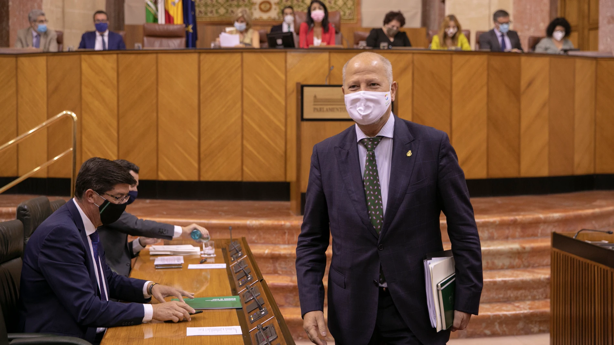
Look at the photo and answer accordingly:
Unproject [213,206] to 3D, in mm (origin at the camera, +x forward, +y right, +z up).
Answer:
(5973, -971, -349)

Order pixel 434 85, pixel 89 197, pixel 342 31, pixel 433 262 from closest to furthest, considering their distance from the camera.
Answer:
pixel 433 262 < pixel 89 197 < pixel 434 85 < pixel 342 31

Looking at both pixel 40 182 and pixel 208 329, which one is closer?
pixel 208 329

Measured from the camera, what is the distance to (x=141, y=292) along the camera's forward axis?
2.33 meters

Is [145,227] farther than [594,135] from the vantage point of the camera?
No

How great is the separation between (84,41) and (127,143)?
1799 mm

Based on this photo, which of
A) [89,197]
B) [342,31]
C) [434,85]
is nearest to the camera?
[89,197]

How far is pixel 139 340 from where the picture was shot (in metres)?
1.81

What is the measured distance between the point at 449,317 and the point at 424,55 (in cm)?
487

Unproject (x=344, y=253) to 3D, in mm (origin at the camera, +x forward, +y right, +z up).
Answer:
(1826, 120, -256)

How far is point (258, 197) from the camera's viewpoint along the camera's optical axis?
20.9ft

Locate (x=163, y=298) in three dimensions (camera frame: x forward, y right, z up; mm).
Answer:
(2227, -556, -486)

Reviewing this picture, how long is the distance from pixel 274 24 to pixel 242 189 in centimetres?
563

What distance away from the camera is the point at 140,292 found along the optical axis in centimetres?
233

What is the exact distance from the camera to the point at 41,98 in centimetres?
661

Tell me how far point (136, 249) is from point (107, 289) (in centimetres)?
107

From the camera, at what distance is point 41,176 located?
22.0ft

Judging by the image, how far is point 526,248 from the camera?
4613 millimetres

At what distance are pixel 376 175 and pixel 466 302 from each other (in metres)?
0.48

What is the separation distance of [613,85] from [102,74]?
616 centimetres

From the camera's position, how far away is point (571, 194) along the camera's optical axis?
22.6 feet

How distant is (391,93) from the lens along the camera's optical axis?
185 cm

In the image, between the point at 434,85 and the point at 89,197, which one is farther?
the point at 434,85
